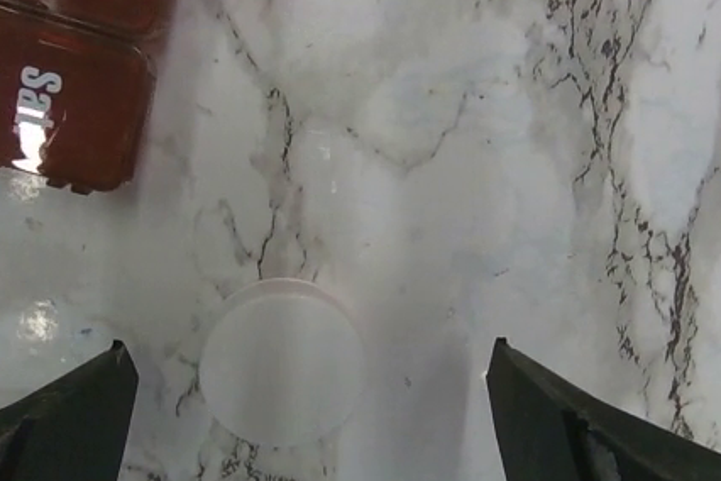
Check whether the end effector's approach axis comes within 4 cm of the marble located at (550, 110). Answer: No.
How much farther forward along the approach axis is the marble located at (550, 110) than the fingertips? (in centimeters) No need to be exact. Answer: 5 cm forward.
